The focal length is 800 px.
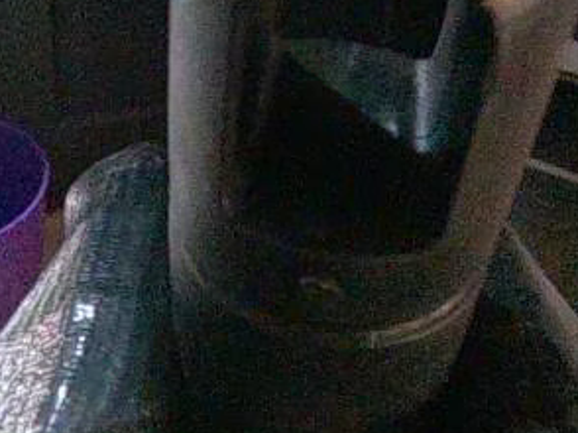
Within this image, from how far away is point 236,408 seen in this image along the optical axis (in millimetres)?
64

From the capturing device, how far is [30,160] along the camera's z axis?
3.163 ft

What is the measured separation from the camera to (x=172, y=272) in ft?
0.215

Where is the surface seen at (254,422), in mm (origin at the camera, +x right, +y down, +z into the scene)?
(-3, 16, 64)

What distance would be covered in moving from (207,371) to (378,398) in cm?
1.3

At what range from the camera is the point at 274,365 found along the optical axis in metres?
0.060

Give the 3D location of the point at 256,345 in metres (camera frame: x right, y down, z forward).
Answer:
(-0.003, 0.009, 0.060)

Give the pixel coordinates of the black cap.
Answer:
(374, 65)

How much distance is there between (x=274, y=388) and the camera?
2.42 inches

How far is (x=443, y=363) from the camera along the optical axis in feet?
0.214

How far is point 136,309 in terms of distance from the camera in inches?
2.61

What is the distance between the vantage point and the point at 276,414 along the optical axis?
0.208 ft
